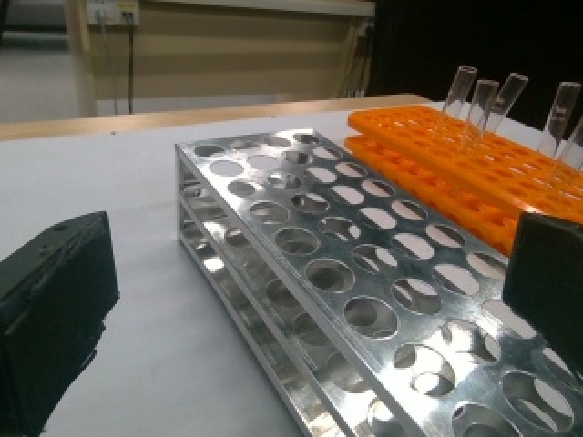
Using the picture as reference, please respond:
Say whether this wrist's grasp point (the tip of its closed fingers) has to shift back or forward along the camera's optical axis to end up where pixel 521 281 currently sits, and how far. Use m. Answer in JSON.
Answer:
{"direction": "back", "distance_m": 0.019}

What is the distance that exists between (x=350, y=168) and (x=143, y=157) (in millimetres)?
220

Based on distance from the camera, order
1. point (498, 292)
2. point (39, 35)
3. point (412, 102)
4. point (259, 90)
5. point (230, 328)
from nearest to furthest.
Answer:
point (498, 292) → point (230, 328) → point (412, 102) → point (259, 90) → point (39, 35)

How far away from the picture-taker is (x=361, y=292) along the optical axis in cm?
14.7

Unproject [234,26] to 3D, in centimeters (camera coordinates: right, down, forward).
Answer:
(-23.2, -77.3, 157.4)

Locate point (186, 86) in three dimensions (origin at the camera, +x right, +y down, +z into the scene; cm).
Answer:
(-43.4, -54.7, 161.0)

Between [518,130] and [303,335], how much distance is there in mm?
588

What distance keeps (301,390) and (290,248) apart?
0.211ft

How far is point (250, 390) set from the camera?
0.18 m

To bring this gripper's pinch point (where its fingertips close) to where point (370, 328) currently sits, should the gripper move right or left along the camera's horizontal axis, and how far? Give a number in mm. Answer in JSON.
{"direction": "right", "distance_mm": 23}

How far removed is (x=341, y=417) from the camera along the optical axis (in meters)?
0.14

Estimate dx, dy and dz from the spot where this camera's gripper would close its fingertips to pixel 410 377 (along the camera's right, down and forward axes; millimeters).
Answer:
(32, 45, 7)

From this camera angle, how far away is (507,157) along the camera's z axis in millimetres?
376

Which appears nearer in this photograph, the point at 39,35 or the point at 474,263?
the point at 474,263

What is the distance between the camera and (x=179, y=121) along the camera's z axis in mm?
511

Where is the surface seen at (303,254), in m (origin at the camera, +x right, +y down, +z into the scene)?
(0.005, 0.014, 0.161)

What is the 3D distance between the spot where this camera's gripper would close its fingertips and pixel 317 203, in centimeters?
8.7

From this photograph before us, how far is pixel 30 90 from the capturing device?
2411 mm

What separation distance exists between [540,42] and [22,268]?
142.8cm

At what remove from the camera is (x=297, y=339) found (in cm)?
16.2

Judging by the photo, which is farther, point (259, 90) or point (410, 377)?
point (259, 90)

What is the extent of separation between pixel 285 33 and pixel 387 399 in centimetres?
180.2

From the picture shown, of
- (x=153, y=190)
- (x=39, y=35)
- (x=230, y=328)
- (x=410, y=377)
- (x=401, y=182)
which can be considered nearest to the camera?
(x=410, y=377)

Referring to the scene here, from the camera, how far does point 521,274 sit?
0.09 metres

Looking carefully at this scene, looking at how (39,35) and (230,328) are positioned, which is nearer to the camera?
(230,328)

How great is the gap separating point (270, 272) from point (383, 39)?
1563 millimetres

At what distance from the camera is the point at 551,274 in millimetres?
86
